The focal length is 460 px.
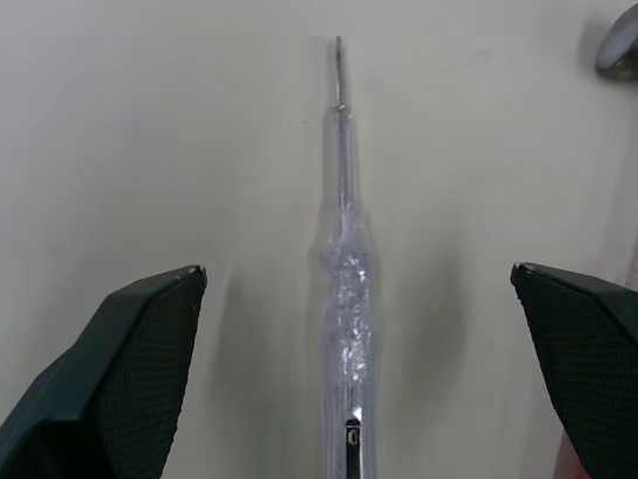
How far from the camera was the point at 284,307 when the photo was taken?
121 millimetres

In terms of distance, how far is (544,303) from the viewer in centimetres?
8.8

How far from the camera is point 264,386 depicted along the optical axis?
0.118 meters

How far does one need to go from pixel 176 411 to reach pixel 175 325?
0.62 inches

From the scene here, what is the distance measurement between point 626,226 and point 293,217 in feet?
0.320

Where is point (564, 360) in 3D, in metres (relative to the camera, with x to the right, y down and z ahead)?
(0.044, 0.022, 0.081)

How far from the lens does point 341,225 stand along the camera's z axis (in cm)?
12.5

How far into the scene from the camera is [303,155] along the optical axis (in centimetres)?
12.8

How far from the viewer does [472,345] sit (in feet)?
0.390

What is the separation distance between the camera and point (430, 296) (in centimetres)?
12.1

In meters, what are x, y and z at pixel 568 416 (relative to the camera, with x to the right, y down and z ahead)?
(0.044, 0.032, 0.079)

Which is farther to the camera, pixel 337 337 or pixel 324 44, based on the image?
pixel 324 44

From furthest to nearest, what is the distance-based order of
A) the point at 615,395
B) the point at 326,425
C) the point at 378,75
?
the point at 378,75
the point at 326,425
the point at 615,395

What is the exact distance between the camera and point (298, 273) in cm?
12.3

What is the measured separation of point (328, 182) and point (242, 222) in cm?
2.6

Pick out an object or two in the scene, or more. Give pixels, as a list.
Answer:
- clear-handled screwdriver (345,312)

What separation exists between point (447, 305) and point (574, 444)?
0.048m

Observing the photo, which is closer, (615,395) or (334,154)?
(615,395)
